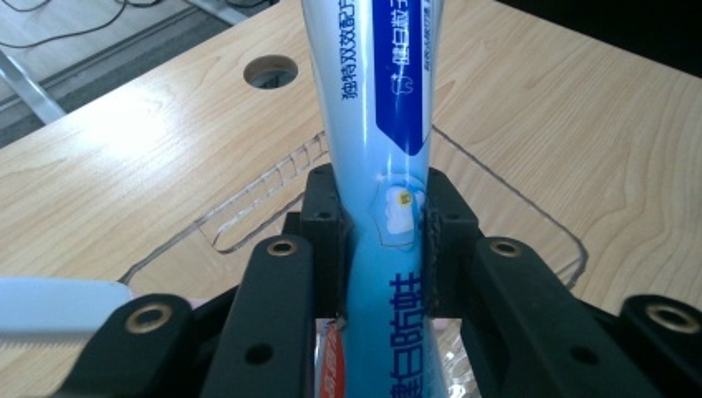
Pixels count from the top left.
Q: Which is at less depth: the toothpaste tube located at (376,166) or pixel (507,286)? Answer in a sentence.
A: That would be pixel (507,286).
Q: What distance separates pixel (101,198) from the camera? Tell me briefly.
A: 24.7 cm or so.
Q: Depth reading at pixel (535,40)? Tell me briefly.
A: Approximately 35.7 cm.
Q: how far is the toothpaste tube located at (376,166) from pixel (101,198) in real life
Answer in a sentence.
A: It comes to 24.1 cm.
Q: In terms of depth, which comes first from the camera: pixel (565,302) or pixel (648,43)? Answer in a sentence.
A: Pixel (565,302) is nearer.
